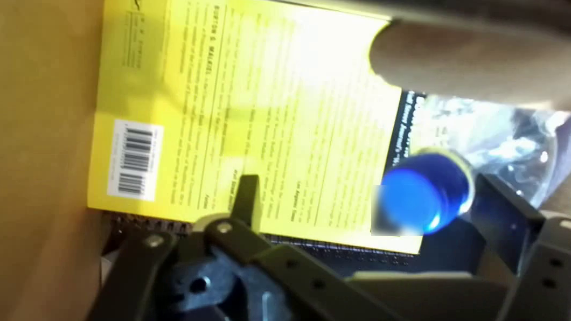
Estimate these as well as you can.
<question>Measure the straight-line distance from the surface at <357, 215> to the yellow book seen at <249, 106>.</question>
<answer>approximately 3.8 in</answer>
<question>Camera-to-yellow book seen at <249, 106> range?</question>
<answer>approximately 9.3 in</answer>
<question>Give me the range from the camera to the surface at <151, 259>.</question>
<answer>approximately 4.0 in</answer>
